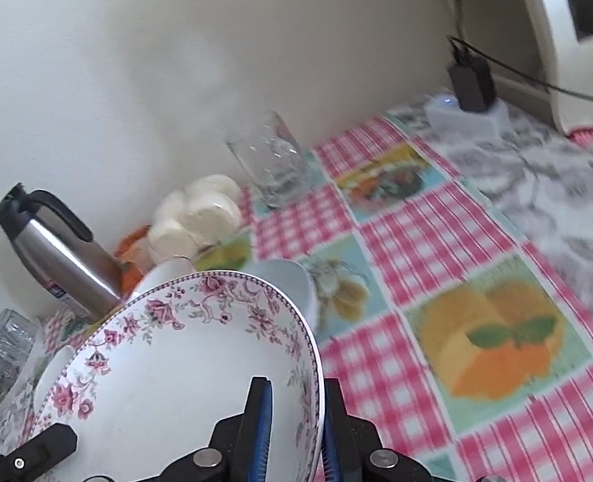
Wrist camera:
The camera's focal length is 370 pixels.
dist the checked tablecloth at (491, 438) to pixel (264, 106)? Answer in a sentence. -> The 3D distance between the checked tablecloth at (491, 438) and pixel (264, 106) comes to 22 inches.
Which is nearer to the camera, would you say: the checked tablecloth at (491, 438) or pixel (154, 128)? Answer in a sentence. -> Weighing the checked tablecloth at (491, 438) against pixel (154, 128) for camera distance, the nearer is the checked tablecloth at (491, 438).
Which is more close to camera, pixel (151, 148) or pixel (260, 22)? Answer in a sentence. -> Between pixel (151, 148) and pixel (260, 22), the one closer to the camera is pixel (260, 22).
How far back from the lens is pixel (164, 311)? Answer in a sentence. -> Relative to the camera, pixel (164, 311) sits at a depth of 8 inches.
